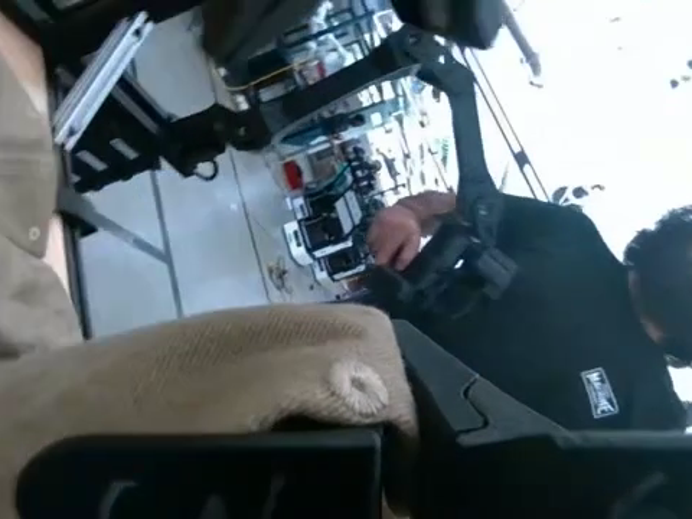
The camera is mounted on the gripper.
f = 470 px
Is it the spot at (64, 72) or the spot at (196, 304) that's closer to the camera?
spot at (64, 72)
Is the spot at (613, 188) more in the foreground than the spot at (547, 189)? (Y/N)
Y
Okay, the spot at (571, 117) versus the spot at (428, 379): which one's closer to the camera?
spot at (428, 379)
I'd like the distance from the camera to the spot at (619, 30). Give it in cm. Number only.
291
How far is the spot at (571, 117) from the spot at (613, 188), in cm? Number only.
60
